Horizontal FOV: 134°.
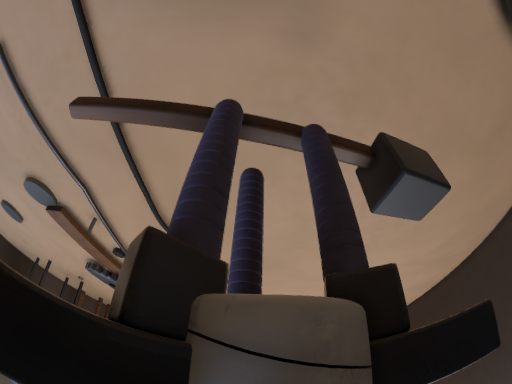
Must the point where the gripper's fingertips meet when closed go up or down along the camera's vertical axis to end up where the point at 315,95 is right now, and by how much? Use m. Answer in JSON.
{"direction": "up", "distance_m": 0.121}

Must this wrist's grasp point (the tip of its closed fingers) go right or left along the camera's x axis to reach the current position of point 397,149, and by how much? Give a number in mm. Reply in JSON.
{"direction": "right", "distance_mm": 82}

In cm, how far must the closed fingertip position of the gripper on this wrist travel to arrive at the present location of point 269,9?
23.2

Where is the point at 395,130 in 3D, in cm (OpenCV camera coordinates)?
(26.8, -11.8, 34.9)

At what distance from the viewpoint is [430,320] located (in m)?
1.162

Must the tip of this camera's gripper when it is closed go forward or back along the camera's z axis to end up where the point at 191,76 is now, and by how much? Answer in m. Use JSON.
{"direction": "forward", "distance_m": 0.167}

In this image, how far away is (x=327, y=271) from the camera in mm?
66

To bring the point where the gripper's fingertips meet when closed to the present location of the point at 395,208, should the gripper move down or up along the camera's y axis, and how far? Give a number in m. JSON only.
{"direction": "down", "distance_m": 0.045}

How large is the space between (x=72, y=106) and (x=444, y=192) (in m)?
0.257

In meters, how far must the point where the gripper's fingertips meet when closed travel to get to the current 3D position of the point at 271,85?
0.221

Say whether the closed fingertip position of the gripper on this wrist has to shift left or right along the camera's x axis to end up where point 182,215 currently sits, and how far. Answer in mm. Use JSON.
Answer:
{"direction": "left", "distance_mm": 26}

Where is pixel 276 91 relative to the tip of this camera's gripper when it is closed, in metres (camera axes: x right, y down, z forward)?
(0.027, -0.125, 0.184)

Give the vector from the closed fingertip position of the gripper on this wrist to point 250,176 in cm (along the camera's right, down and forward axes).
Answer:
(-0.9, 2.4, 0.5)

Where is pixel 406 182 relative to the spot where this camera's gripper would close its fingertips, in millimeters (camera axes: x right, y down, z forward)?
(81, 29, -32)

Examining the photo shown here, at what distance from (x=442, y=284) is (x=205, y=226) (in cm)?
184.5

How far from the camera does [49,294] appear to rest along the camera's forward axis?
20 mm

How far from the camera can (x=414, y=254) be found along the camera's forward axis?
74.0 cm

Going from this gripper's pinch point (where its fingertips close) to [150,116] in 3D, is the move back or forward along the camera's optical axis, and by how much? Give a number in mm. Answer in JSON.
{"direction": "back", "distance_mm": 24}

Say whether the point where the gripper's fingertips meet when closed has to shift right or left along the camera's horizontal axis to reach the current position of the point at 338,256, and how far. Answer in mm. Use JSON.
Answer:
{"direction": "right", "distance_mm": 21}
